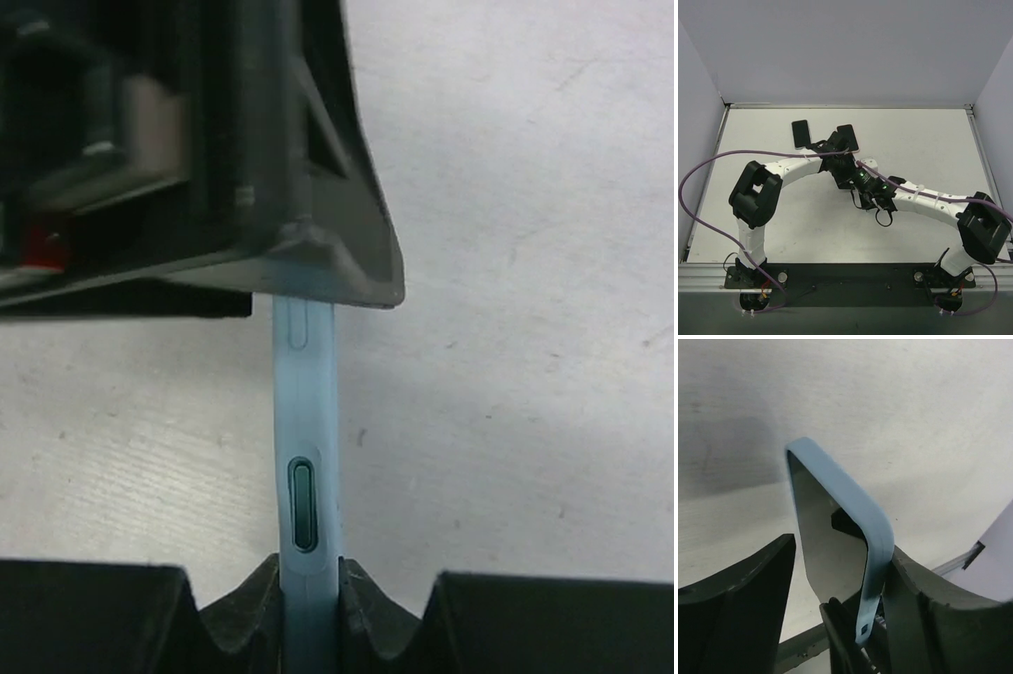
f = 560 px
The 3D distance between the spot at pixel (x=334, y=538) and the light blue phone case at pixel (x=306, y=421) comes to 0.023 m.
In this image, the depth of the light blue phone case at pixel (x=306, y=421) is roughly 0.104 m.
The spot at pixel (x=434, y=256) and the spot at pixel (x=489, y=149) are 0.039 m apart.
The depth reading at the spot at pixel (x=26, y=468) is 0.199 m.
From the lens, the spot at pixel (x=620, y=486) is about 0.201 m away.
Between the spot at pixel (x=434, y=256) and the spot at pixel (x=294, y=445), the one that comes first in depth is the spot at pixel (x=294, y=445).
